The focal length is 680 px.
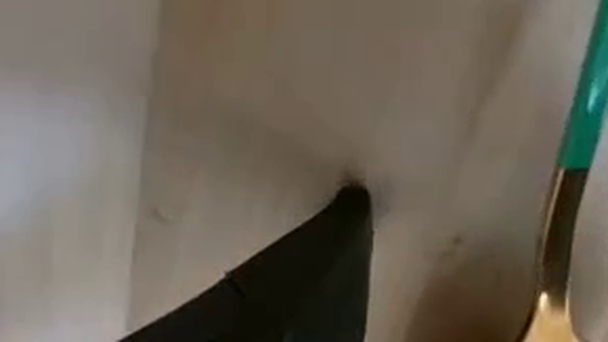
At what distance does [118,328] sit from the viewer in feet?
0.429

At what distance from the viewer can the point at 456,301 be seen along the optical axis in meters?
0.135

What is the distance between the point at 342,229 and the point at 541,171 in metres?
0.046

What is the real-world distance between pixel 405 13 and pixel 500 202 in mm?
43

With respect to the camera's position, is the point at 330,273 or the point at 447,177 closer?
the point at 330,273

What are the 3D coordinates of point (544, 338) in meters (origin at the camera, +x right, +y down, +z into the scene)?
(0.049, 0.034, 0.134)

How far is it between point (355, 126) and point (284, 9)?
0.077ft

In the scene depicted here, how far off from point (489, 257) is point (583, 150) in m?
0.030

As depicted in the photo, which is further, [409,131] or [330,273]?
[409,131]

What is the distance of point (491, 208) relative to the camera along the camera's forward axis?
0.121 metres

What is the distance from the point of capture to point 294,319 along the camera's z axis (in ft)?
0.225

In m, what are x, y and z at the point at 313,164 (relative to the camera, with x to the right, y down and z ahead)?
(0.002, -0.001, 0.112)

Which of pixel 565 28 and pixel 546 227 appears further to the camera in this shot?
pixel 546 227

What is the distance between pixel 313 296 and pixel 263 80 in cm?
3.9

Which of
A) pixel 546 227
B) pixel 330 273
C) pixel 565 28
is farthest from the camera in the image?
pixel 546 227

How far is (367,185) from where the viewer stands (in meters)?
0.116

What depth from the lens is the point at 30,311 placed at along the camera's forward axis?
0.125 meters

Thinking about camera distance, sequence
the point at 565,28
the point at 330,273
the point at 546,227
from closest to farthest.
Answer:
the point at 330,273, the point at 565,28, the point at 546,227

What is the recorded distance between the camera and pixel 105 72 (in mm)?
98

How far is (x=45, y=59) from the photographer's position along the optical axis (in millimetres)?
96

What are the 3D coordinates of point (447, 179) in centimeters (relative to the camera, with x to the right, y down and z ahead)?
(2.5, 0.1, 11.6)

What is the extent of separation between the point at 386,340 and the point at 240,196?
48 millimetres

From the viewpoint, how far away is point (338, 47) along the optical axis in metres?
0.099
